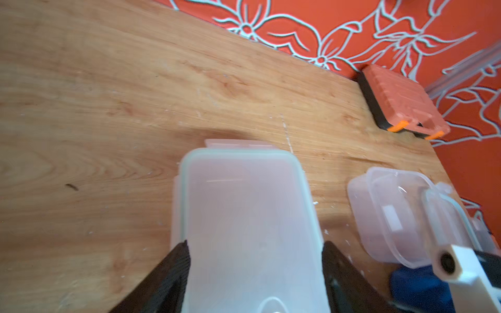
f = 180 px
[request] How far off is the blue cloth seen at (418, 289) from the fingertips in each gripper direction, in cm? Answer in JSON. Positive means left and up and forward.
[reply] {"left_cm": -23.5, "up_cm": -19.0, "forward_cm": 7.7}
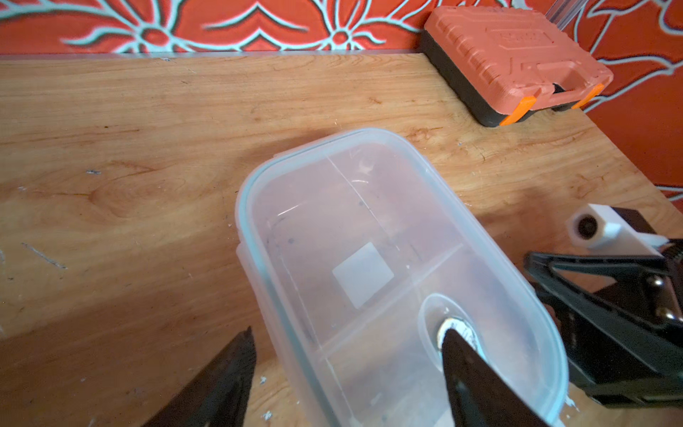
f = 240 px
[request] How far off is the orange tool case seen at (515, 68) from the fingertips in each gripper direction, in cm? Answer in JSON. Use signs: + is left and up and forward.
[reply] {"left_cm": -22.4, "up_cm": 9.7, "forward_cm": 29.4}
